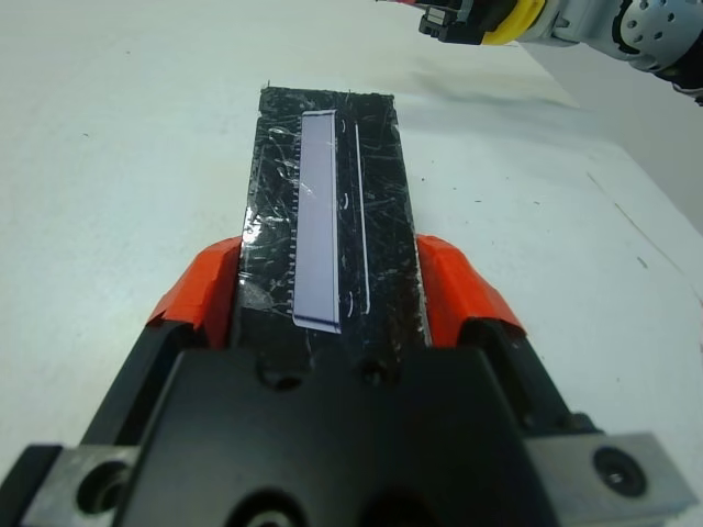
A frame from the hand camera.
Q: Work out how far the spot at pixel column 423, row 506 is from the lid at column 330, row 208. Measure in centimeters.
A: 9.5 cm
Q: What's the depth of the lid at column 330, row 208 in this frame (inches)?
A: 4.7 in
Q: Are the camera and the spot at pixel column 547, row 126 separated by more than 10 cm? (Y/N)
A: Y
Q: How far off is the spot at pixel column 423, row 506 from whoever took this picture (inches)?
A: 1.6 in
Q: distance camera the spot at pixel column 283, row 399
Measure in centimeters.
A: 5.2 cm
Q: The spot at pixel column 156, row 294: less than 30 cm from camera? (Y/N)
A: Y
